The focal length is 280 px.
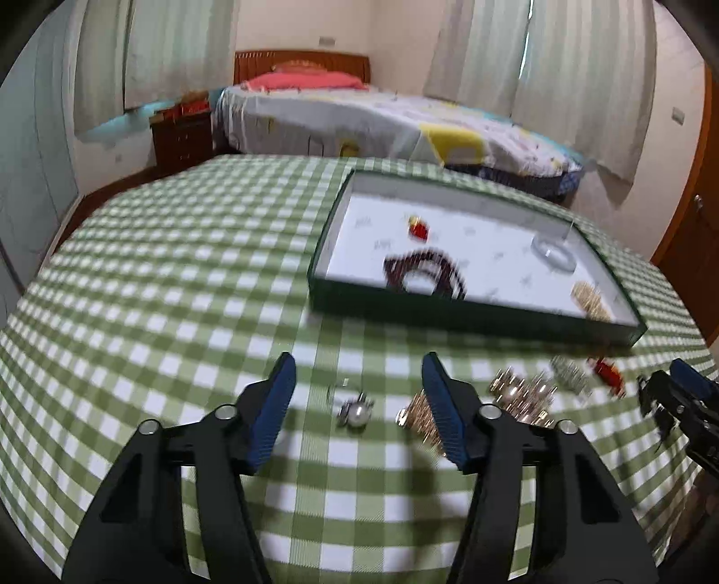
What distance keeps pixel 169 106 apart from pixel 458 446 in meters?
2.416

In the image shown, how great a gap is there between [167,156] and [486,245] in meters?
2.081

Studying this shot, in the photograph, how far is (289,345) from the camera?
16.7cm

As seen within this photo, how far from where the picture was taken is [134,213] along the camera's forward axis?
0.913ft

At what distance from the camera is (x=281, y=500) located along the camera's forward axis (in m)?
0.099

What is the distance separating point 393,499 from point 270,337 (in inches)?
4.75

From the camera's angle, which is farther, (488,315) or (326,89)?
(326,89)

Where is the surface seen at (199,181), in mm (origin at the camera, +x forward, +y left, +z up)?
(351, 245, 167)

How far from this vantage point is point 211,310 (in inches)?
7.05

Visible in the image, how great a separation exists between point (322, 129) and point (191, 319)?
0.740 m

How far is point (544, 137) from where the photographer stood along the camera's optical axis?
123.5cm

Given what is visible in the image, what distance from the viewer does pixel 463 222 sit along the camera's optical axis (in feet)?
1.019

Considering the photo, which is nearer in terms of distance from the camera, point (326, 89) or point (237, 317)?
point (237, 317)

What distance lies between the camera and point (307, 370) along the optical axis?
156mm

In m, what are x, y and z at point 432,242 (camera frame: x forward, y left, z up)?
(0.268, -0.073, 0.047)

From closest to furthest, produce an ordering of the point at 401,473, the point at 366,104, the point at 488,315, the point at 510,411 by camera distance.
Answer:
the point at 401,473 < the point at 510,411 < the point at 488,315 < the point at 366,104

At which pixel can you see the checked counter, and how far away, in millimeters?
[189,315], 173 millimeters

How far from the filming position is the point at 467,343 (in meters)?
0.181
